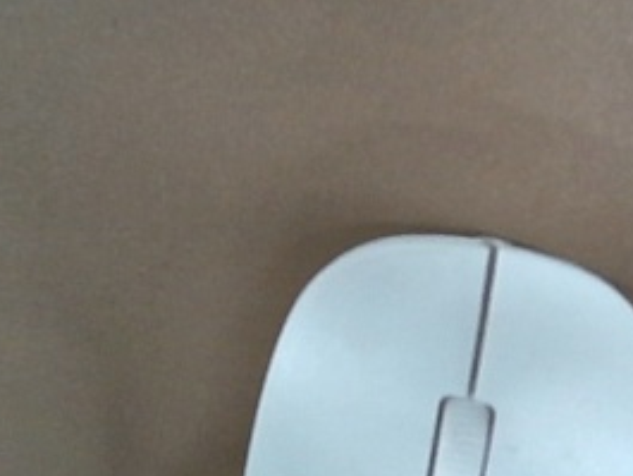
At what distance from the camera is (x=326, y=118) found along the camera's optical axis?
0.439 ft

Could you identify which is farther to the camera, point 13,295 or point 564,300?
point 13,295

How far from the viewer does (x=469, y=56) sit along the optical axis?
129 mm

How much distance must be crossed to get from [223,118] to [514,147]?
4.2 cm

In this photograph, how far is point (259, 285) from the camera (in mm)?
141

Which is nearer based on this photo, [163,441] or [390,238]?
[390,238]

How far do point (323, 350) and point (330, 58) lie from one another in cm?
4.1

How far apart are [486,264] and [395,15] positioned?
3.7cm

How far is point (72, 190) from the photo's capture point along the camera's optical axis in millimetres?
142

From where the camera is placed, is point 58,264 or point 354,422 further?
point 58,264

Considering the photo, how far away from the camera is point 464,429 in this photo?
119 mm

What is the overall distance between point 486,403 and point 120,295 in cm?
5.8

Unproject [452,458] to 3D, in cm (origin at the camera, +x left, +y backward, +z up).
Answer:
(-1.8, -12.0, -2.9)

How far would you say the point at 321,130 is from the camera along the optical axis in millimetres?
134

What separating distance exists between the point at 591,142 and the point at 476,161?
0.054 ft

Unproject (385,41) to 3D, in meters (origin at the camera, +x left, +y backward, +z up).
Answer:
(-0.010, -0.130, 0.027)

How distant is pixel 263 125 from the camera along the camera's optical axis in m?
0.14

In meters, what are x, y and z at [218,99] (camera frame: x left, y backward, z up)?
(0.013, -0.136, 0.019)

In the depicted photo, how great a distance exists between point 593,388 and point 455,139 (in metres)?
0.04

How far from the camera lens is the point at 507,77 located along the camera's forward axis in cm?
12.8

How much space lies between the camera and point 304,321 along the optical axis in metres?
0.13
